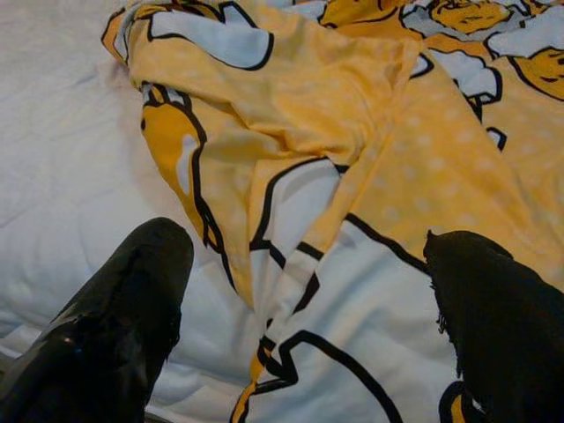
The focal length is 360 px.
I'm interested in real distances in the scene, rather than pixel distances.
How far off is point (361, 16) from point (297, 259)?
0.449m

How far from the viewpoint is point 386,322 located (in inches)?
7.90

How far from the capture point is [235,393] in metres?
0.285

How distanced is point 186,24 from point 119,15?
5.66 inches

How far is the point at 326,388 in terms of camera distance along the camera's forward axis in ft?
0.645

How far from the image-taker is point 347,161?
265 millimetres

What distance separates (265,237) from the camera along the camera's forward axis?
241mm

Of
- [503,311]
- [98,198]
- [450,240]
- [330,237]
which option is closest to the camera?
[503,311]

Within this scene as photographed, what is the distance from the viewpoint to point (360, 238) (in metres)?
0.224

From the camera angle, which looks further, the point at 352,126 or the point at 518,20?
the point at 518,20

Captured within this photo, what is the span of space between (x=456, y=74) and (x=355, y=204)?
0.826 feet

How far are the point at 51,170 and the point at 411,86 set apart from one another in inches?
14.14

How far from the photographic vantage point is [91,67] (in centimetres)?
52.0

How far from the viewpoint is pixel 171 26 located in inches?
13.85

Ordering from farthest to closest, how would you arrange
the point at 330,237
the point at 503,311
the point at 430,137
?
the point at 430,137
the point at 330,237
the point at 503,311

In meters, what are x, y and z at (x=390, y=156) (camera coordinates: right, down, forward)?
(0.082, -0.039, 0.268)

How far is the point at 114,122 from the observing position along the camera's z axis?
1.346 ft

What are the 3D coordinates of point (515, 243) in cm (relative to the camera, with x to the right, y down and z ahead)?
(14.8, 2.2, 22.6)

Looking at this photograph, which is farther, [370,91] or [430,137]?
[370,91]

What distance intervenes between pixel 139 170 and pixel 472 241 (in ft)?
1.055

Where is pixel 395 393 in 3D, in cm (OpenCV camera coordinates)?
(6.1, 9.9, 19.2)

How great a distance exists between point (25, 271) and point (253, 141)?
23.3 cm

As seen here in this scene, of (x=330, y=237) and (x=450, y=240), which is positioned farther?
(x=330, y=237)
